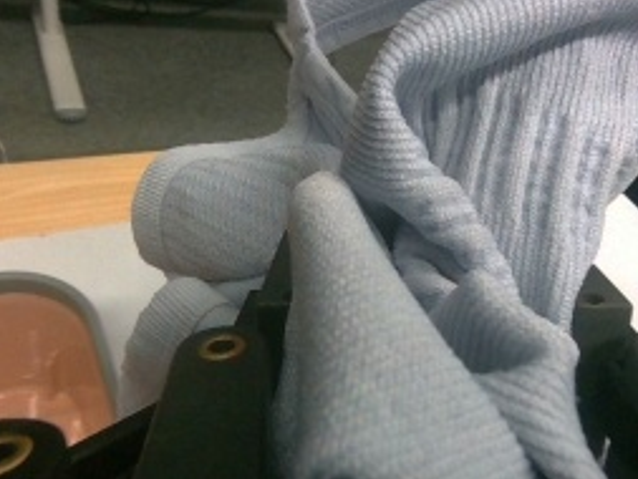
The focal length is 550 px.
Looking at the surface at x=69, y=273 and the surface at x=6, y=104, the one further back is the surface at x=6, y=104.
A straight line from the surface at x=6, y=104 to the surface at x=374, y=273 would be 60.5 in long.
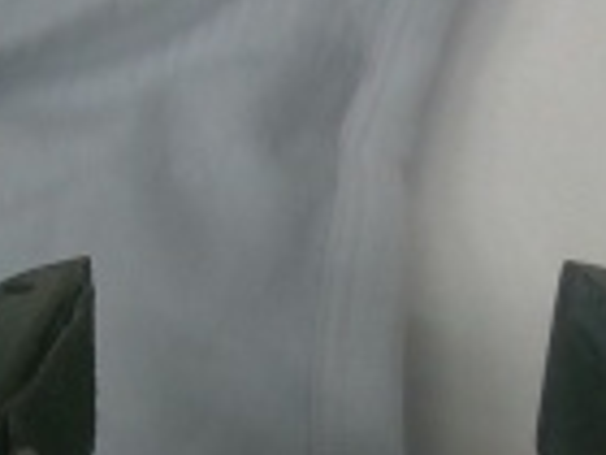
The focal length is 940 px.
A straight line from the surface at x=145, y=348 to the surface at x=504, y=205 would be 3.0 in long.
